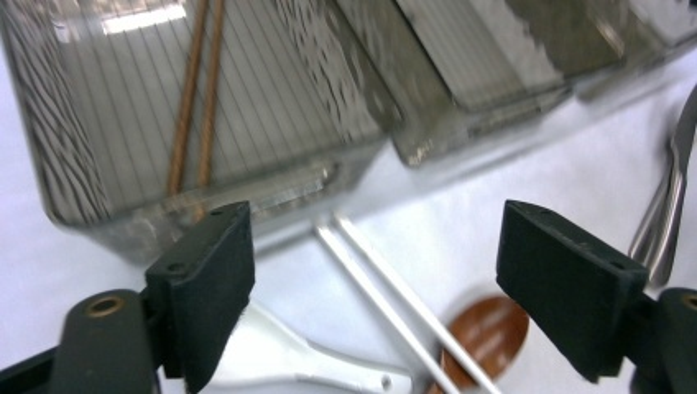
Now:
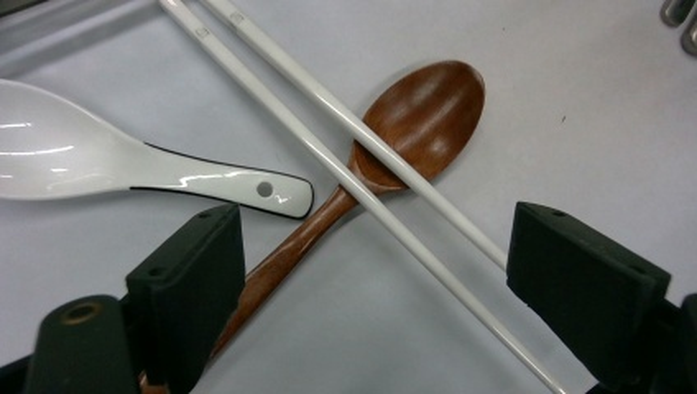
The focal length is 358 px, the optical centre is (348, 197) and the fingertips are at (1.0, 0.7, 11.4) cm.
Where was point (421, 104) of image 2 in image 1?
[489, 328]
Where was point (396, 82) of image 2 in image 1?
[472, 307]
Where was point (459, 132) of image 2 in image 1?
[513, 348]
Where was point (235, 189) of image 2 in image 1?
[367, 383]
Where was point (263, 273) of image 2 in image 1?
out of view
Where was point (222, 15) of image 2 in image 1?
[359, 245]
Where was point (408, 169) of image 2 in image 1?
[476, 369]
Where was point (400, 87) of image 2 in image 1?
[475, 312]
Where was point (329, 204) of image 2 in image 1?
out of view
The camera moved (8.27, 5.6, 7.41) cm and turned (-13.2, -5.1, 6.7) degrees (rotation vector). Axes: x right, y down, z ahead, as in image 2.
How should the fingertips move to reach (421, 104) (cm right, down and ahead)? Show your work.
Match in image 1: (489, 328)
Lens distortion: small
With the camera's turn undone = (489, 328) rotated by (13.2, 5.1, -6.7) degrees = (529, 225)
Shift in y = 225 − 104 = 121 px
Pixels from centre = 225 − 197 = 28 px
Depth = (focal length × move down − pixels from centre × move ahead) ÷ shift = (358 × 5.6 − 28 × 7.41) ÷ 121 = (2004.8 − 207.48) ÷ 121 = 1797.32 ÷ 121 = 14.9 cm
Right of the camera = (x − centre x) × depth ÷ focal length = (421 − 348) × 14.9 ÷ 358 = 3.0 cm
Down from the camera = (y − centre y) × depth ÷ focal length = (104 − 197) × 14.9 ÷ 358 = -3.9 cm
From the fingertips = (right, down, depth) − fingertips = (3.0, -3.9, 14.9) − (1.0, 0.7, 11.4) = (2.0, -4.6, 3.5) cm
Between the fingers? no
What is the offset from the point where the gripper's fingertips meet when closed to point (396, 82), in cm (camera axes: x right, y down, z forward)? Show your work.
Match in image 1: (472, 307)
Lens distortion: small
With the camera's turn undone = (472, 307) rotated by (13.2, 5.1, -6.7) degrees = (511, 207)
Shift in y = 207 − 82 = 125 px
Pixels from centre = 207 − 197 = 10 px
Depth = (focal length × move down − pixels from centre × move ahead) ÷ shift = (358 × 5.6 − 10 × 7.41) ÷ 125 = (2004.8 − 74.1) ÷ 125 = 1930.7 ÷ 125 = 15.4 cm
Right of the camera = (x − centre x) × depth ÷ focal length = (396 − 348) × 15.4 ÷ 358 = 2.1 cm
Down from the camera = (y − centre y) × depth ÷ focal length = (82 − 197) × 15.4 ÷ 358 = -4.9 cm
From the fingertips = (right, down, depth) − fingertips = (2.1, -4.9, 15.4) − (1.0, 0.7, 11.4) = (1.1, -5.6, 4.0) cm
Between the fingers? no
